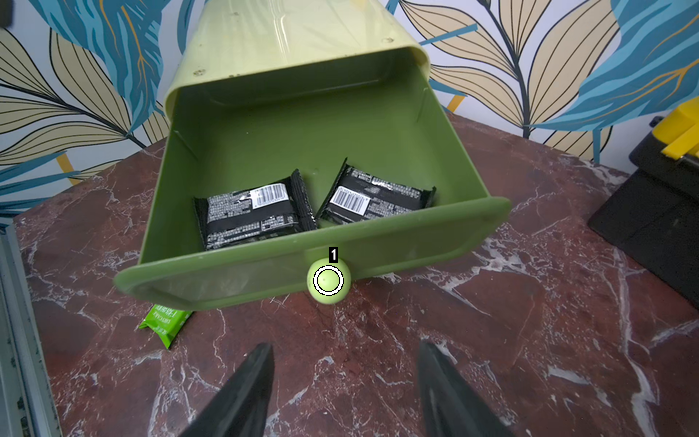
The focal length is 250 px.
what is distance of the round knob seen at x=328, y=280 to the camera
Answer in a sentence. The distance from the camera to the round knob seen at x=328, y=280 is 4.9 inches.
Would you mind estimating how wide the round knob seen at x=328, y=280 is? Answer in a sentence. Side to side, the width of the round knob seen at x=328, y=280 is about 0.9 inches.
